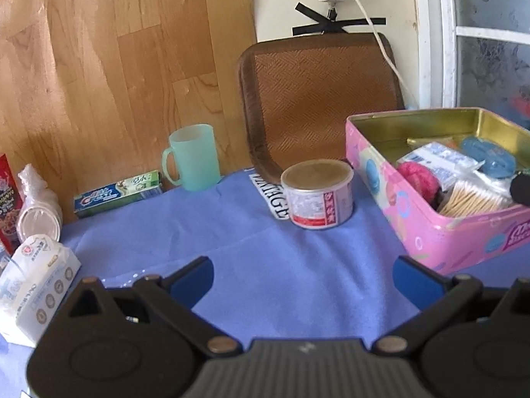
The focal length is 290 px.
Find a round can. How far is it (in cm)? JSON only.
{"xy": [318, 187], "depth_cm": 30.6}
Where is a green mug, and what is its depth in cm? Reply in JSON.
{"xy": [192, 143], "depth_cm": 42.6}
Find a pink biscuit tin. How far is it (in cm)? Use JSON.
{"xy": [446, 244], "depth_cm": 22.3}
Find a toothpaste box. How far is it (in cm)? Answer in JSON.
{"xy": [113, 196], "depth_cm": 43.5}
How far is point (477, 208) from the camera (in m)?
0.26
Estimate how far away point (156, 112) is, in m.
0.47
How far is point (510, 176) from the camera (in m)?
0.33
